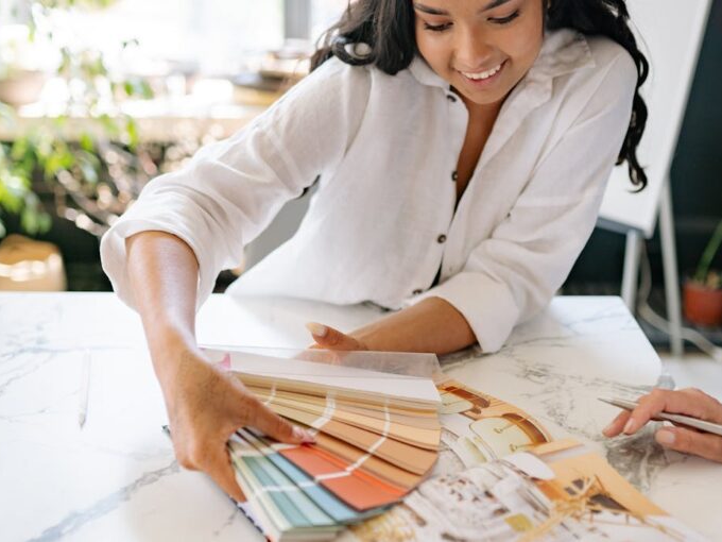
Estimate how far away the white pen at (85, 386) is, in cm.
112.1
